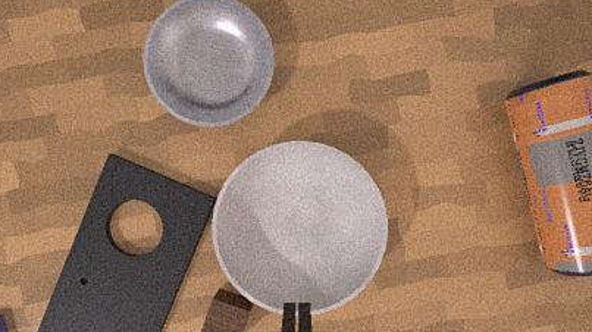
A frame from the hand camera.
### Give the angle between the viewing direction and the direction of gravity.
Around 2 degrees

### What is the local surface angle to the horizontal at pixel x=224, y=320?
Around 0 degrees

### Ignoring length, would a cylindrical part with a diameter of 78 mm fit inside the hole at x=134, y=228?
No

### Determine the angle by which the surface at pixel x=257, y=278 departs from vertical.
Around 40 degrees

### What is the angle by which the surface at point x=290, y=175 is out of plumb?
Around 57 degrees

